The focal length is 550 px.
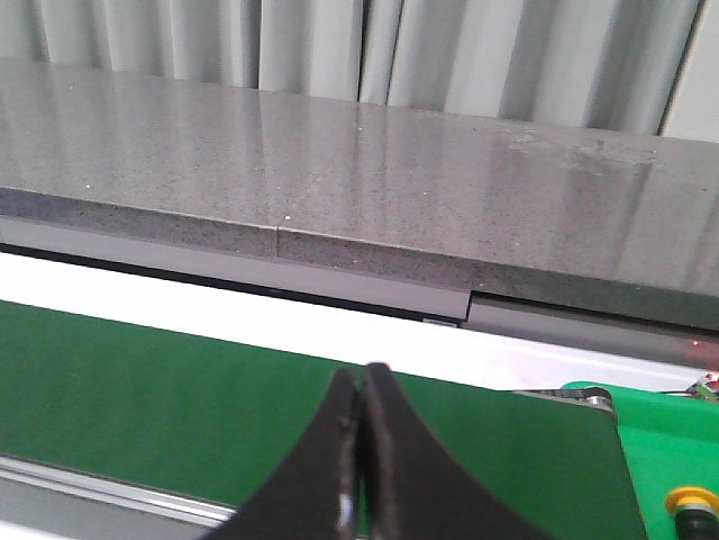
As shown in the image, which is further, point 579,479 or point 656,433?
point 656,433

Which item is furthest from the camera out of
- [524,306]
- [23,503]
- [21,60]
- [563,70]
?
[21,60]

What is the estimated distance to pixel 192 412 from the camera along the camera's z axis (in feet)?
1.297

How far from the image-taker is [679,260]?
0.603 m

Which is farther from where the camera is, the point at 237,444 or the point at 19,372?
the point at 19,372

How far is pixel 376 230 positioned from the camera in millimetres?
620

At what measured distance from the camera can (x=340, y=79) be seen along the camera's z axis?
3.850 ft

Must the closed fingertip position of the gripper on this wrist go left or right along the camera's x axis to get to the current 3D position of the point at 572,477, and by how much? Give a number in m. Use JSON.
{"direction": "right", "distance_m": 0.140}

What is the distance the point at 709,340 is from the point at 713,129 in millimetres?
658

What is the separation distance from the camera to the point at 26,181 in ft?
2.189

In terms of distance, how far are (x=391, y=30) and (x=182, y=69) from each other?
18.85 inches

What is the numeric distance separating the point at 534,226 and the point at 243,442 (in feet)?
1.417

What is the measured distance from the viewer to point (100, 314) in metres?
0.605

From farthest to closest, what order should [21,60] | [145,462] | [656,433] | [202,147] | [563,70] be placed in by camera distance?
[21,60]
[563,70]
[202,147]
[656,433]
[145,462]

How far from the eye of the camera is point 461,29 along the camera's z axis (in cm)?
112.5

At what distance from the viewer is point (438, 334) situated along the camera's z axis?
2.012 feet

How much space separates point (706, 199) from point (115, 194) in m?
0.784

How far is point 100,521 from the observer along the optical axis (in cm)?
39.5

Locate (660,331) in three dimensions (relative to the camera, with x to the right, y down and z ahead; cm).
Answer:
(32.2, 7.9, 59.1)

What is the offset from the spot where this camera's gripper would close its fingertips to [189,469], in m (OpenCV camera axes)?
(-0.109, 0.103, 0.237)

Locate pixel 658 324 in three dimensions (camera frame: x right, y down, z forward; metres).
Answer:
(0.321, 0.071, 0.591)

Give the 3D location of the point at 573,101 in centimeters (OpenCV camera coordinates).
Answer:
(43.6, -31.1, 111.7)

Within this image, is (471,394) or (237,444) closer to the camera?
(237,444)

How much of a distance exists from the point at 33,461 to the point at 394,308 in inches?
15.34

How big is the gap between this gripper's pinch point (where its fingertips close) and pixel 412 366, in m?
0.457

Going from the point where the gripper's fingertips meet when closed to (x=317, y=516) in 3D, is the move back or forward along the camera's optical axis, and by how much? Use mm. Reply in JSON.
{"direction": "back", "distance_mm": 52}

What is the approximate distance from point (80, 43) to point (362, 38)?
665 millimetres
